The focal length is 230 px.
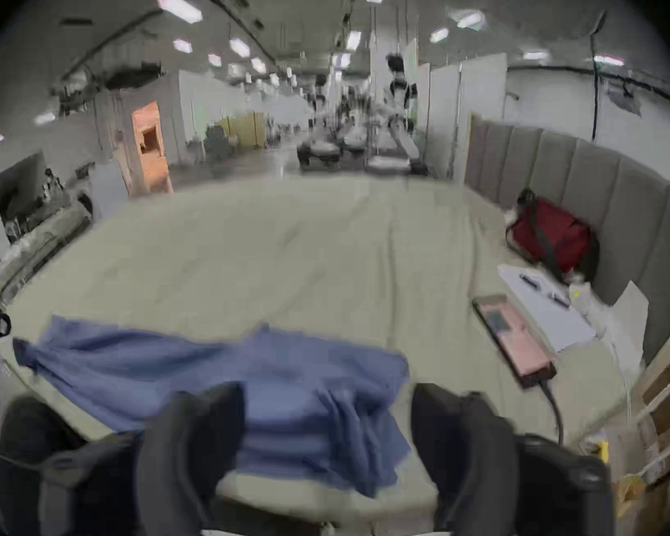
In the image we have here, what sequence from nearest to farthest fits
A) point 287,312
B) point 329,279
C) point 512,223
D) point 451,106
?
point 287,312
point 329,279
point 512,223
point 451,106

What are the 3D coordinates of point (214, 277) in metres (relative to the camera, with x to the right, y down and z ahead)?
(-0.221, 0.014, 0.391)

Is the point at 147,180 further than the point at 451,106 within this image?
Yes

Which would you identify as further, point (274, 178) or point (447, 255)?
point (274, 178)

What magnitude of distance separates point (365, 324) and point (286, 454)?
0.192 meters

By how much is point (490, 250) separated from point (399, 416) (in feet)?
1.518

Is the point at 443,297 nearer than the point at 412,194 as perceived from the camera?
Yes

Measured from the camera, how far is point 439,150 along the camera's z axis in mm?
3173

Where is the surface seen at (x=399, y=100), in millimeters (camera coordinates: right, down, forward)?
(656, -1704, 1923)

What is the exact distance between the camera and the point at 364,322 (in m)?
0.308

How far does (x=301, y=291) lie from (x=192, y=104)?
8.021 metres

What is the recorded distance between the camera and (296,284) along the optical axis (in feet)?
1.228

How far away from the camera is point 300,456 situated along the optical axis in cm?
15.4

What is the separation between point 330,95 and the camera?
3107mm

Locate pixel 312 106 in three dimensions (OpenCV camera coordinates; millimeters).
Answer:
(-334, -2600, 3174)

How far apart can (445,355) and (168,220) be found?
88.8cm

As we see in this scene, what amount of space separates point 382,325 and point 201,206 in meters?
0.797

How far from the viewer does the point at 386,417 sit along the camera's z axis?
0.609 ft

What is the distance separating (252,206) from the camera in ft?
2.350

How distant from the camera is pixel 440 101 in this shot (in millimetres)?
2858

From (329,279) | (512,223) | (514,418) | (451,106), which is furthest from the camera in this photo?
(451,106)

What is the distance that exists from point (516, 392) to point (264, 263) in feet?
1.488

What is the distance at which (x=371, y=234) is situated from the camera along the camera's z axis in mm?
527
